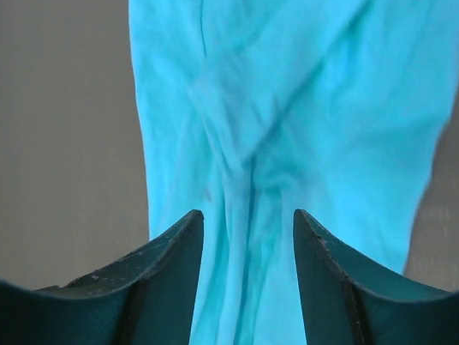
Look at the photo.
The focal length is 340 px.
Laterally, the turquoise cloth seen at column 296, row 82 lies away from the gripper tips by 3.1 centimeters right.
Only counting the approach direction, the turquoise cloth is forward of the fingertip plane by 10.5 centimeters.
